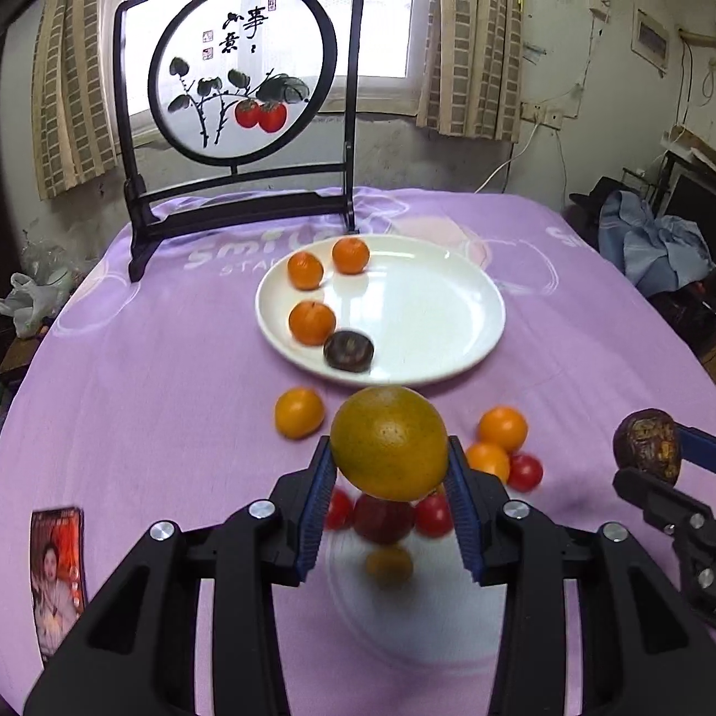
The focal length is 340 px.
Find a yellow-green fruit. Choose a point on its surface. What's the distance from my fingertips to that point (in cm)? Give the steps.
Where the fingertips would meet: pixel (386, 451), depth ≈ 13.1 cm
Yellow-green fruit: pixel (388, 433), depth ≈ 9.9 cm
Forward = object depth − fingertip depth = 9.9 − 13.1 = -3.2 cm
Right of the fingertips ≈ 0.0 cm
Down from the fingertips ≈ -1.4 cm
Straight-line distance = √(forward² + right² + down²) = √((-3.2)² + 0.0² + (-1.4)²) = 3.5 cm
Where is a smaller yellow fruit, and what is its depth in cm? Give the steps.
Pixel: (299, 413)
Opposite edges: (299, 387), (299, 438)
Span in the image = 438 − 387 = 51 px
Real span ≈ 3.9 cm
Distance = focal length × real span ÷ span in the image = 340 × 3.9 ÷ 51 = 26.0 cm
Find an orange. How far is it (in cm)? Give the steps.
Pixel: (311, 321)
Opposite edges: (296, 339), (325, 305)
Span in the image = √((325 − 296)² + (339 − 305)²) = 45 px
Real span ≈ 4.0 cm
Distance = focal length × real span ÷ span in the image = 340 × 4.0 ÷ 45 = 30.2 cm
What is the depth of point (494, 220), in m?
0.547
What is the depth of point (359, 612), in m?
0.169
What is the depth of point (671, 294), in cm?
75.1
